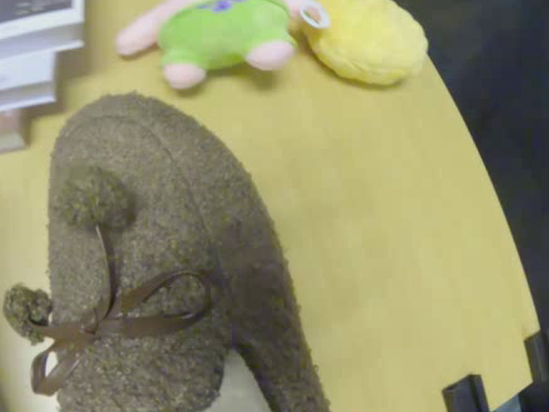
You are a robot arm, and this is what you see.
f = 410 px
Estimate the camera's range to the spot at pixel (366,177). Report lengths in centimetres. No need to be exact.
47 centimetres
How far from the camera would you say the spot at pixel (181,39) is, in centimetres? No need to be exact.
38 centimetres
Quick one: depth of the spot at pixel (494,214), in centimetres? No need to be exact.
53 centimetres
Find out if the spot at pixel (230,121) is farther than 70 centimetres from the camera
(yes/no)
no
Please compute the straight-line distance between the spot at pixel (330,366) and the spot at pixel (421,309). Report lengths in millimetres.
133 millimetres
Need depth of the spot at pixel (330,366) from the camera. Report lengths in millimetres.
351 millimetres
